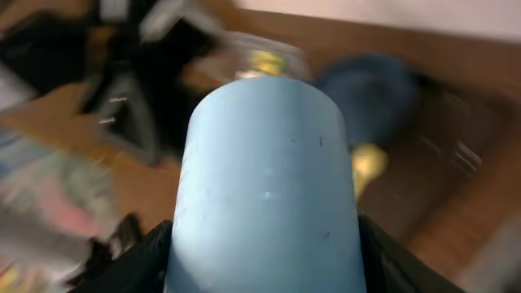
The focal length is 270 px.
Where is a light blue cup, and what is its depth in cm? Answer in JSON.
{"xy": [264, 163], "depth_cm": 8.1}
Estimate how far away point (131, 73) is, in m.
0.201
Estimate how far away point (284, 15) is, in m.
0.796
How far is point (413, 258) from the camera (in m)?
0.068
